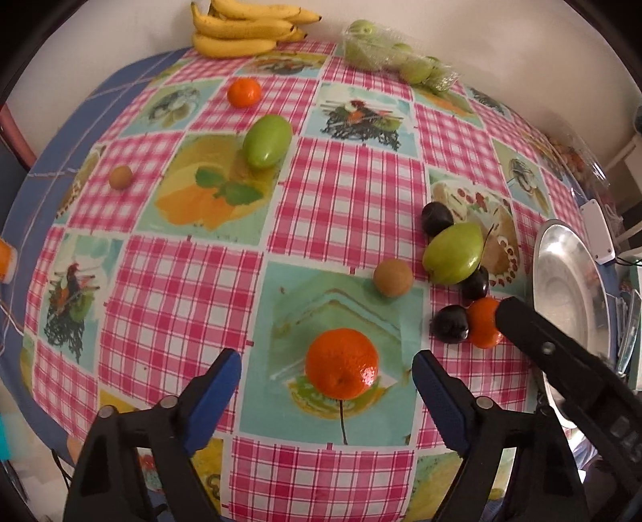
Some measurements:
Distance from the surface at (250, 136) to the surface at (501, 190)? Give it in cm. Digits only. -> 27.1
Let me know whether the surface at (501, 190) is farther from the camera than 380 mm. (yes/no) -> no
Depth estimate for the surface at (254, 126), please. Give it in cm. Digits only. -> 16.1
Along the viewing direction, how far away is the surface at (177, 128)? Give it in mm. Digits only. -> 194
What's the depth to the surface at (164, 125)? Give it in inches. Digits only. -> 7.7
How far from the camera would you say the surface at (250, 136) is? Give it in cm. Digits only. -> 16.0
